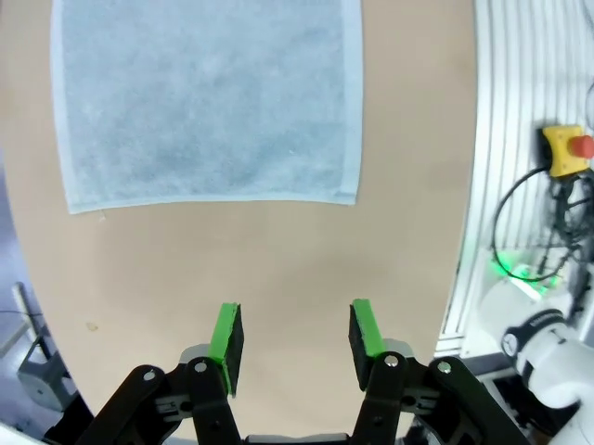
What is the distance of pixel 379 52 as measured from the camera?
29.7cm

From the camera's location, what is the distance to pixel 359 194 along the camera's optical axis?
13.77 inches

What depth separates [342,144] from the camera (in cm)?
33.1

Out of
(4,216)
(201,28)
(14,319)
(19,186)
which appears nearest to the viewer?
(201,28)

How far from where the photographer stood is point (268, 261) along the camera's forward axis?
0.38m

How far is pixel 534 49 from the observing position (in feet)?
1.31

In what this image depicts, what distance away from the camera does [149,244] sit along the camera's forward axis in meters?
0.37

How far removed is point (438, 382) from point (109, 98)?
1.247 ft

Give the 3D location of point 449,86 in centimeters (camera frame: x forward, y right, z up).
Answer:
(30.7, 16.2, 15.0)

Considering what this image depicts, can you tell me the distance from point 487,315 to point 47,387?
176.1cm

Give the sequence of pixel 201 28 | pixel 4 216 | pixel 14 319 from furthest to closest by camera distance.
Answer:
pixel 14 319, pixel 4 216, pixel 201 28

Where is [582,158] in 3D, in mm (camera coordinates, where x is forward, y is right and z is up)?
(393, 464, 113)

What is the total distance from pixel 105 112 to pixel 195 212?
0.508 ft

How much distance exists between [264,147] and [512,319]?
1.555 feet

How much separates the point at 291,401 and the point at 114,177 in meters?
0.40

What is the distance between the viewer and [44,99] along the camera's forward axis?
0.999 feet

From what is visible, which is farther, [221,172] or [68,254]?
[68,254]

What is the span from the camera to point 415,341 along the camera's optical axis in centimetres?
42.1

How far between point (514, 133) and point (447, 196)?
0.24 metres

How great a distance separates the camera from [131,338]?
1.390 ft

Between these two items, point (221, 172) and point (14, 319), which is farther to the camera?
point (14, 319)

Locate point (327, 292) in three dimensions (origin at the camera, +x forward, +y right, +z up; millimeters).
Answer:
(393, 37, -75)

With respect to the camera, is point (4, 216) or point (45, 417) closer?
point (4, 216)
